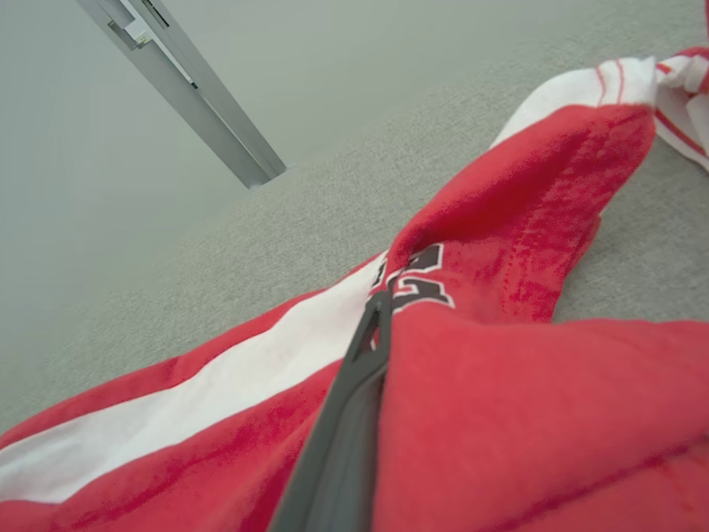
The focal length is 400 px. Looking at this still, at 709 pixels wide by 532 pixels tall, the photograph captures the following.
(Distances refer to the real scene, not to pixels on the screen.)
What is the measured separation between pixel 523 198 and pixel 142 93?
58.0 cm

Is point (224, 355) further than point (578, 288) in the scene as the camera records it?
Yes

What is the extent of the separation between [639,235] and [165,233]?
0.69m

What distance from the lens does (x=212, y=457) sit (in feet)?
0.47

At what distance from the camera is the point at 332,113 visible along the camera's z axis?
0.58 metres

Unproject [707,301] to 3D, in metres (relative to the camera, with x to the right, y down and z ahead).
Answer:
(0.105, 0.011, 0.109)

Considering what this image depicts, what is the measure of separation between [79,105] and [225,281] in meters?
0.47

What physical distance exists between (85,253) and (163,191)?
0.19 meters

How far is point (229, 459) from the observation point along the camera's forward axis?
0.14 m

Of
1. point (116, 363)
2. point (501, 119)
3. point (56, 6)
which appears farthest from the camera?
point (56, 6)

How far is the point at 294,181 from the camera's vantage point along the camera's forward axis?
30.5 cm

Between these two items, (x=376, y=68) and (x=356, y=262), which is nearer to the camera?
(x=356, y=262)

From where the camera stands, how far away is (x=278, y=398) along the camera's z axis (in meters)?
0.14

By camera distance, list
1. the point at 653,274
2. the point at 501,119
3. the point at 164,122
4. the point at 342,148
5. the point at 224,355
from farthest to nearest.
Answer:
the point at 164,122, the point at 342,148, the point at 501,119, the point at 224,355, the point at 653,274

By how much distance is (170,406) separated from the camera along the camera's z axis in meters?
0.17

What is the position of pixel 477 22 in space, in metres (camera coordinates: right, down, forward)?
(0.167, -0.332, 0.525)

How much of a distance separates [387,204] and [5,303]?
2.723 ft

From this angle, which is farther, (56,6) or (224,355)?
(56,6)

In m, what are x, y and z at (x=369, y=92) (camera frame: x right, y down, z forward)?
(0.023, -0.250, 0.569)

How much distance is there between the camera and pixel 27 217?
0.63 m

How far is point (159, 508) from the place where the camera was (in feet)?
0.45

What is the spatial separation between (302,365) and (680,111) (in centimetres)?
17.5

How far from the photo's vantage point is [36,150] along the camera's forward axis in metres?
0.57
